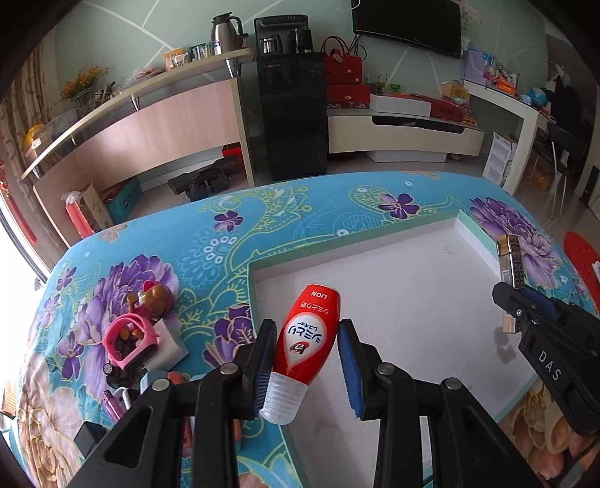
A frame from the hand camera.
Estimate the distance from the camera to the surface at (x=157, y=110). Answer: By my estimate, the surface at (x=157, y=110) is 87.0 cm from the camera.
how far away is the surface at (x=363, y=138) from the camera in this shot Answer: From the lens, the surface at (x=363, y=138) is about 115.6 cm away.
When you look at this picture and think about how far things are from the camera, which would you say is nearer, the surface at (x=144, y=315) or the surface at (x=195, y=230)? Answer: Of the surface at (x=195, y=230) and the surface at (x=144, y=315), the one nearer the lens is the surface at (x=144, y=315).
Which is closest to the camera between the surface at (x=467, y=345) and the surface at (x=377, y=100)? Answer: Of the two, the surface at (x=467, y=345) and the surface at (x=377, y=100), the one nearest the camera is the surface at (x=467, y=345).
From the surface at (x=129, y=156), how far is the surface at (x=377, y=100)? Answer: The segment joining the surface at (x=129, y=156) and the surface at (x=377, y=100) has a length of 153.7 cm.
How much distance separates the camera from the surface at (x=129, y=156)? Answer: The distance between the camera and the surface at (x=129, y=156) comes out to 100.6 cm.
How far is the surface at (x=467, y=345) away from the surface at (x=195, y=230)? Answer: Between the surface at (x=467, y=345) and the surface at (x=195, y=230), the distance is 36.3 cm.
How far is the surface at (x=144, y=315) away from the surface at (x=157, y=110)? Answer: Taking depth into account, the surface at (x=144, y=315) and the surface at (x=157, y=110) are 131.7 cm apart.
